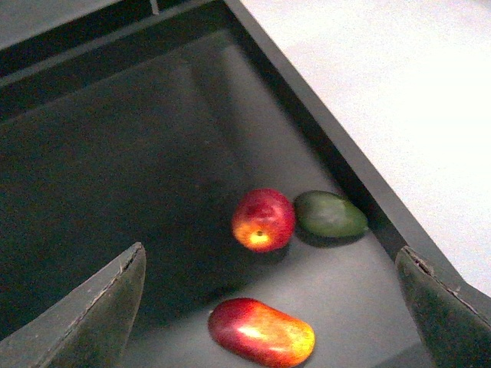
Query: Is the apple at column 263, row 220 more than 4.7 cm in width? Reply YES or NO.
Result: YES
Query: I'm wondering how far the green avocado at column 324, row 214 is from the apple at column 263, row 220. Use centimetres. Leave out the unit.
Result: 7.9
